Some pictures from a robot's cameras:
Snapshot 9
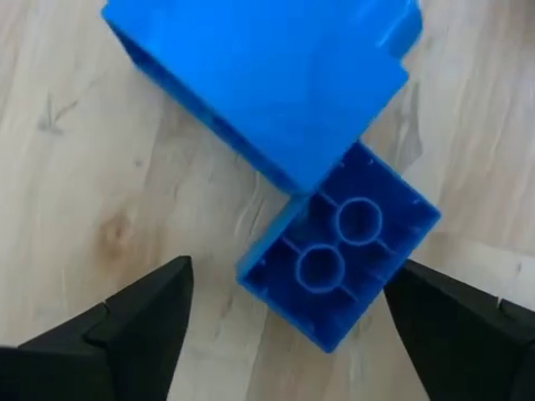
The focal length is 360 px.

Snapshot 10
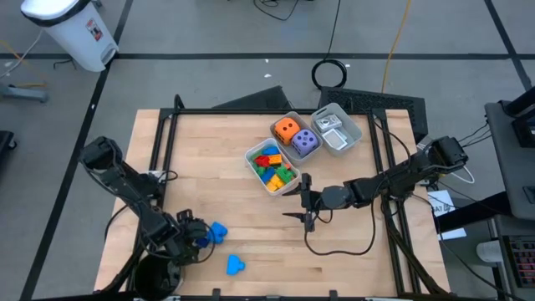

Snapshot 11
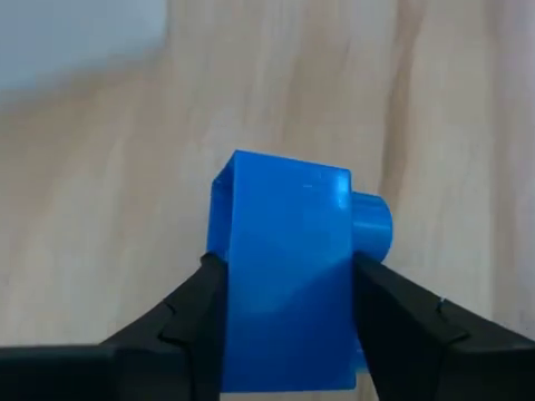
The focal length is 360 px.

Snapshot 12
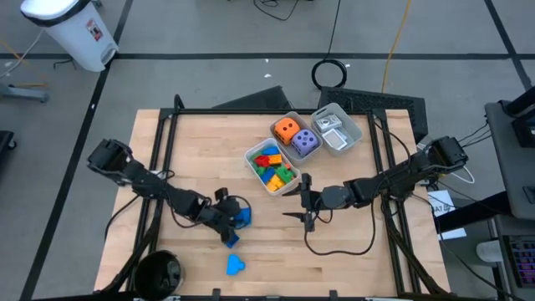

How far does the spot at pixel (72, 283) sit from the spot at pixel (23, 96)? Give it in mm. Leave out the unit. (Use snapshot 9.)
59
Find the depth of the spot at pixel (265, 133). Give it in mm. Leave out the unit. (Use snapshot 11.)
165
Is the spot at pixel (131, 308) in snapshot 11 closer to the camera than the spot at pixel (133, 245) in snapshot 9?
no
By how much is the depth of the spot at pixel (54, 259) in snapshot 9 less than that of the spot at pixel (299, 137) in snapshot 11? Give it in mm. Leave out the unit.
56
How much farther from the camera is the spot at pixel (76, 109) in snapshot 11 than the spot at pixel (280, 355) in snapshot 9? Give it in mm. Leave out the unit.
47
